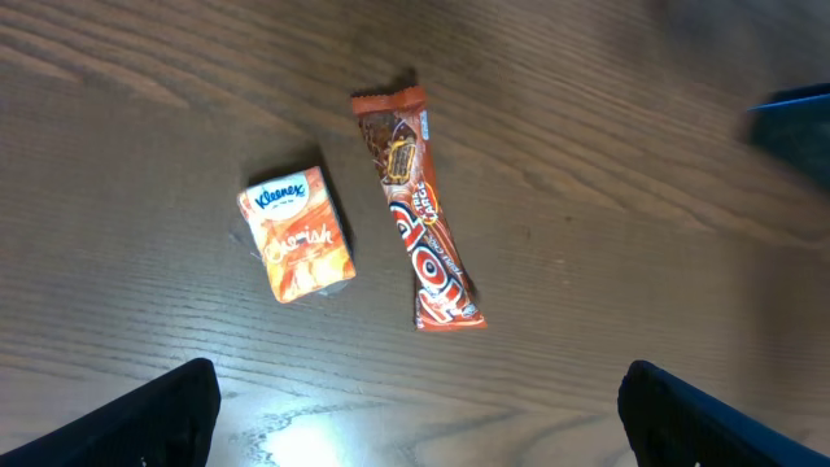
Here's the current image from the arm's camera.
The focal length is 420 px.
**fingertips to the long orange-brown snack bar at pixel (x=391, y=114) under 30 cm? Yes or no?**
Yes

**fingertips to the small orange tissue pack at pixel (x=287, y=206) under 9.2 cm? Yes or no?**
No

